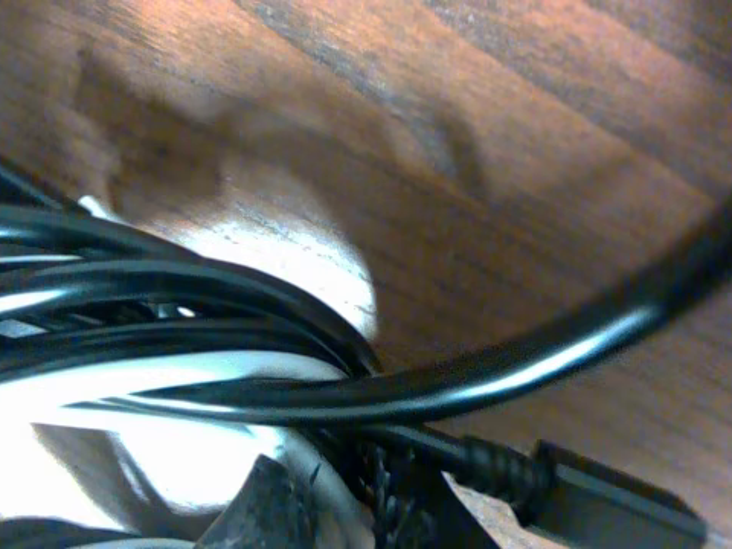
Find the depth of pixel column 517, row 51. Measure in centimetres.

8.3cm.

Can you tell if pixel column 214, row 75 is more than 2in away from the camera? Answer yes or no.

Yes.

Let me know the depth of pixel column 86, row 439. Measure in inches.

4.4in.

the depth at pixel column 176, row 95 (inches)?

3.7in.

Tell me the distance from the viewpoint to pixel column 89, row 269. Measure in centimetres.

7.8cm.

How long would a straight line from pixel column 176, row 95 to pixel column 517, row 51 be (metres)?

0.062m.

